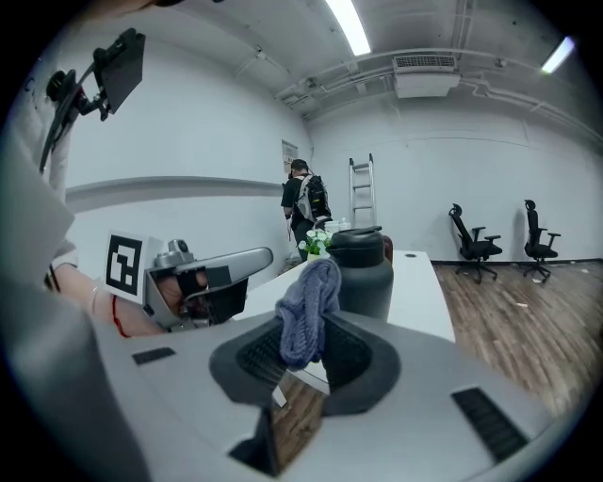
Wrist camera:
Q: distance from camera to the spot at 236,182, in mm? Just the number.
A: 1537
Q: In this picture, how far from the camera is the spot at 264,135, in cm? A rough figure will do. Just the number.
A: 175
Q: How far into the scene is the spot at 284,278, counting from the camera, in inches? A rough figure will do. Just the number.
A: 24
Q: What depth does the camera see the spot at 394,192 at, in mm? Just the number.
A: 2100
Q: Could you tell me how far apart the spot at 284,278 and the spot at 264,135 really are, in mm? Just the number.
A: 2085
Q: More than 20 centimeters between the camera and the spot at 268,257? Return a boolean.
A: False
